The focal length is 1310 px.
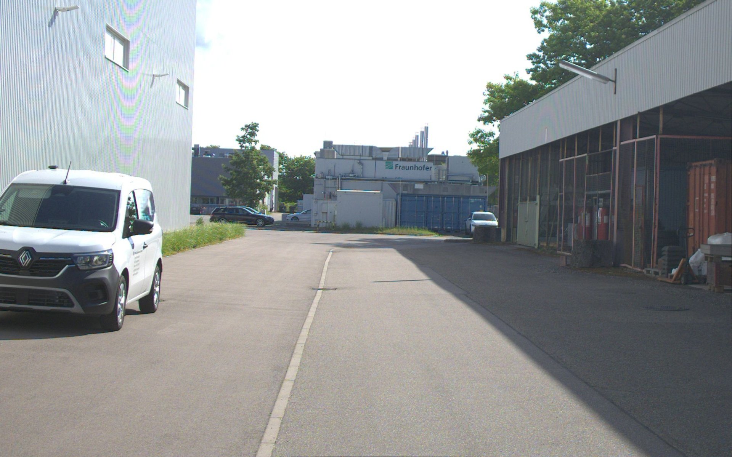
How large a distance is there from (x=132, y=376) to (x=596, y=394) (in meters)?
3.94

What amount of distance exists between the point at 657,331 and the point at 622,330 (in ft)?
1.37

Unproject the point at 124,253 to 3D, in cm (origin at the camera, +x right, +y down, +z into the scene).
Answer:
(-263, 33, 1439)

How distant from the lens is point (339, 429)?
9039 millimetres

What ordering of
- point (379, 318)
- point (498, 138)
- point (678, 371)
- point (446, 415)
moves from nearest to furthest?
point (446, 415), point (678, 371), point (379, 318), point (498, 138)

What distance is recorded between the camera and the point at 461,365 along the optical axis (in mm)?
12678

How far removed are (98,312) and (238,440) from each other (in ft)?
18.9

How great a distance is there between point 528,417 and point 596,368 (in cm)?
316

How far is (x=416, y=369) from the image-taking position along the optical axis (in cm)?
1236

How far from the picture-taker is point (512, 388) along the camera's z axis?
36.2ft

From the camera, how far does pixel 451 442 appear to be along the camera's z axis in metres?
8.56

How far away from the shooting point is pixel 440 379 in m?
11.6

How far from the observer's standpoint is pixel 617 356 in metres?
13.4

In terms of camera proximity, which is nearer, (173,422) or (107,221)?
(173,422)

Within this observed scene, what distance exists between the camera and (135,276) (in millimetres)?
14852

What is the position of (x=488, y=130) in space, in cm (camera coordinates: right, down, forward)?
(680, -505, 7122)

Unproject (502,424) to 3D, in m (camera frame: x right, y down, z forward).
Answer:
(0.98, 1.41, 9.22)

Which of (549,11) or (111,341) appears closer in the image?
(111,341)

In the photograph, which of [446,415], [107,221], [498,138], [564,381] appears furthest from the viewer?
[498,138]

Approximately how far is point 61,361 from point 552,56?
5564cm

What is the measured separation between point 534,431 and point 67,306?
648 cm

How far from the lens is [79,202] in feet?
53.5
